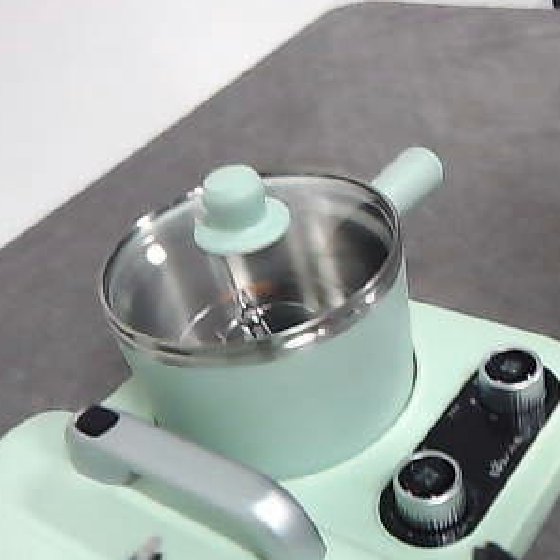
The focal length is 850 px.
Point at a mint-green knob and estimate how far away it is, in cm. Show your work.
Location: (241, 218)
Opposite edges: (241, 166), (241, 252)
Apparent span = 252 − 166 = 86 px
Real span ≈ 4.2 cm
Depth = focal length × real span ÷ apparent span = 850 × 4.2 ÷ 86 = 41.5 cm
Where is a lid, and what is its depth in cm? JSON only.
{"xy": [254, 269], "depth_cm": 46.1}
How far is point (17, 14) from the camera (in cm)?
74.5
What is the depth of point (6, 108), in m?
0.760
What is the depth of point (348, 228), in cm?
48.2
